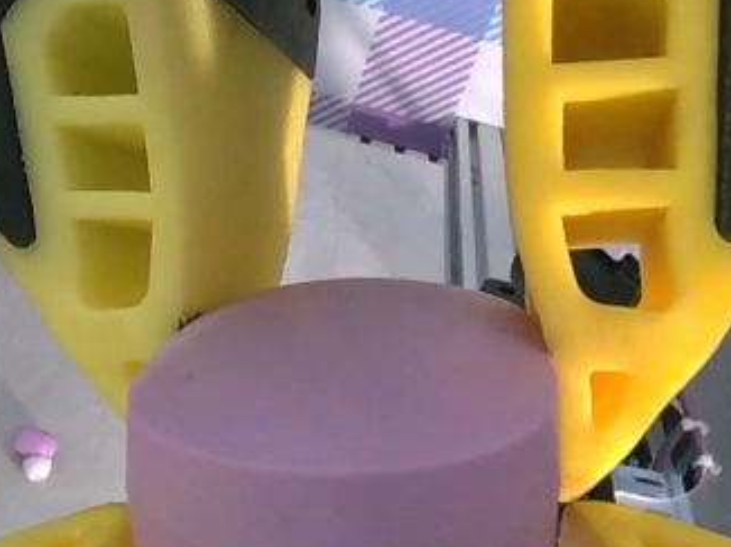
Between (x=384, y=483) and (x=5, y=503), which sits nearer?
(x=384, y=483)

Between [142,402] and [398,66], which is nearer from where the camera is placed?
[142,402]

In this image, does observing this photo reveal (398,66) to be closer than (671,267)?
No

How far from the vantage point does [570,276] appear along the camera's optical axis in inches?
3.51

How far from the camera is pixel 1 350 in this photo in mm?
458

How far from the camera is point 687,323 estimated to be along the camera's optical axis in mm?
86

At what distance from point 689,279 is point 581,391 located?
0.051ft

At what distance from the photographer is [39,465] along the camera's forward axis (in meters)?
0.408

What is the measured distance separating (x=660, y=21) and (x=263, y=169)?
0.196 ft

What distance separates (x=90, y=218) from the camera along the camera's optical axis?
0.098 meters

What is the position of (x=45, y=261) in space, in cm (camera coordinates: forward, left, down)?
(10.0, 3.7, -0.1)

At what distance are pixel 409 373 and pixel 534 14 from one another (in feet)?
0.117

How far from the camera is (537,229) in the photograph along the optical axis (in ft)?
0.288

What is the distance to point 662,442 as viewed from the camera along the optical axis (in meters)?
0.545

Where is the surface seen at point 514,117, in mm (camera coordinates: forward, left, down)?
(86, -15, -15)

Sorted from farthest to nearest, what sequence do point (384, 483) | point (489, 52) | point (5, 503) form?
point (489, 52), point (5, 503), point (384, 483)

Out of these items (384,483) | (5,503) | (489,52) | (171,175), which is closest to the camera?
(384,483)

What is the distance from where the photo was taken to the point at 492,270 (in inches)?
24.57

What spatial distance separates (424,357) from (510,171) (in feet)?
0.067

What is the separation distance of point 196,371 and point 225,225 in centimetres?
2.9

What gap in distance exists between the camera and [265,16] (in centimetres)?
11.9

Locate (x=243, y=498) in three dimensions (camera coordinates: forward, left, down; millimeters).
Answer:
(72, 10, 18)
